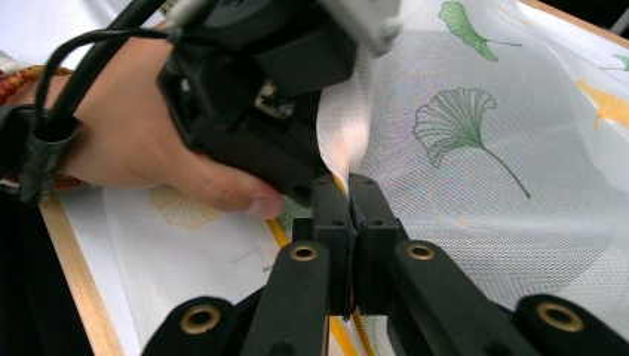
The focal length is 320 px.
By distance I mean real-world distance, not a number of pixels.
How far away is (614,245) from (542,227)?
0.042 m

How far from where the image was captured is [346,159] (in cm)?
12.0

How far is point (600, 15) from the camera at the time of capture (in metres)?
1.393

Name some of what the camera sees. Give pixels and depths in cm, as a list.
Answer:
- cloth (481,184): 21.1 cm

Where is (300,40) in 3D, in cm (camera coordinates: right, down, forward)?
(-0.4, -4.1, 9.4)

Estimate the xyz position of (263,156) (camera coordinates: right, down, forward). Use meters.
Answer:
(-0.020, -0.009, 0.127)

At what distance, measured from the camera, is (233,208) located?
13.6 centimetres

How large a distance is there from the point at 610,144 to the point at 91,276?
0.358 meters

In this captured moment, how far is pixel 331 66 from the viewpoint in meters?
0.101

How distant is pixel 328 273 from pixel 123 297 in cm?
15.3

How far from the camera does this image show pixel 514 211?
0.203 meters

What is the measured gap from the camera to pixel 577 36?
1.111 feet

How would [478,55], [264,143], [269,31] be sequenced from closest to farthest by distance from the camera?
[269,31]
[264,143]
[478,55]

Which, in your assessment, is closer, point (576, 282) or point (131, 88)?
point (131, 88)

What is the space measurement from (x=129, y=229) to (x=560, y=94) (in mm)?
338

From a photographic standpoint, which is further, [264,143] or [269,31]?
[264,143]

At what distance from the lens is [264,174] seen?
13.6 centimetres

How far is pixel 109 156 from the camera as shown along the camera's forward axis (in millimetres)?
132
